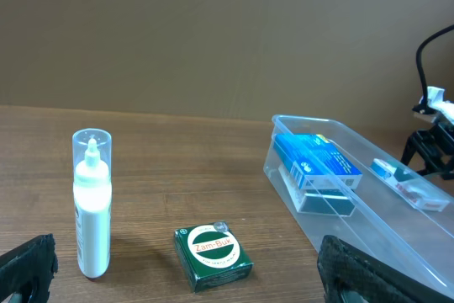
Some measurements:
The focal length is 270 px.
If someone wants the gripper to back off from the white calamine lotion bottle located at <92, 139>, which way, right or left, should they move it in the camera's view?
right
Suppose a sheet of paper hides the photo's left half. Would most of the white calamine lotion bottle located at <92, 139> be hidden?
yes
